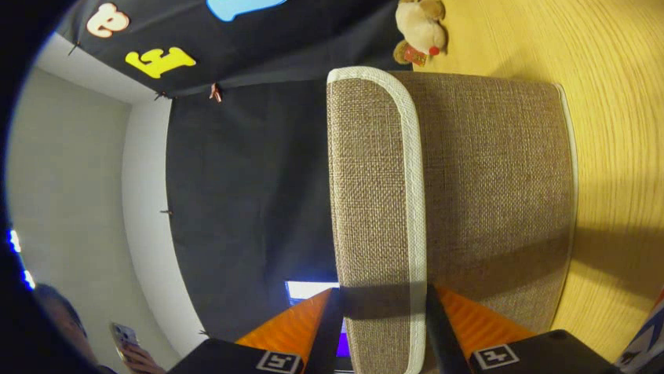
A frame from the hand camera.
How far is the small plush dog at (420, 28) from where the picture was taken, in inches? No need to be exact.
Looks like 14 in.

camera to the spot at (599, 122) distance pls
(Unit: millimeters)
90 mm from the camera.

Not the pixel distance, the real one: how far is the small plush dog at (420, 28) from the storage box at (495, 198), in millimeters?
roughly 408 mm

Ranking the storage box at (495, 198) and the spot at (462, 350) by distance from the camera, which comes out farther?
The storage box at (495, 198).

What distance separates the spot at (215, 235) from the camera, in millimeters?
Estimated at 1311 mm.

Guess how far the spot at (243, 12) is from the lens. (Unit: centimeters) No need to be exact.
Maybe 65 cm.

